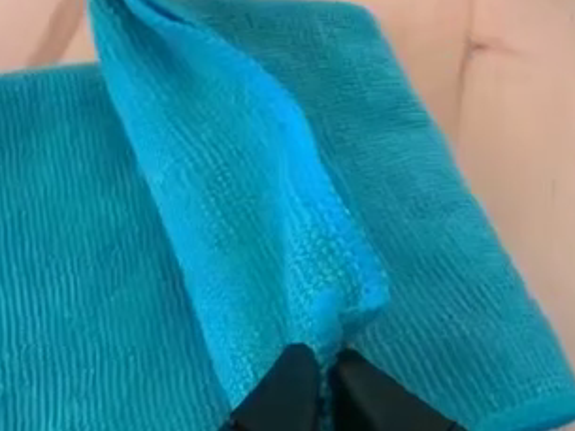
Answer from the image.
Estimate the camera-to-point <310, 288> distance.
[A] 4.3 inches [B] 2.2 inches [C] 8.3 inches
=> [A] 4.3 inches
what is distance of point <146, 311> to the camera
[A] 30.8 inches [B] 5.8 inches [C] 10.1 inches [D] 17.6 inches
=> [B] 5.8 inches
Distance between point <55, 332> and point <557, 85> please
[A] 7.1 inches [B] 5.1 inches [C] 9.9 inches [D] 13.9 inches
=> [A] 7.1 inches
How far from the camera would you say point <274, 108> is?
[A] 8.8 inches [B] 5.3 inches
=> [B] 5.3 inches
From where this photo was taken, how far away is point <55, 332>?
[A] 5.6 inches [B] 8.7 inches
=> [A] 5.6 inches
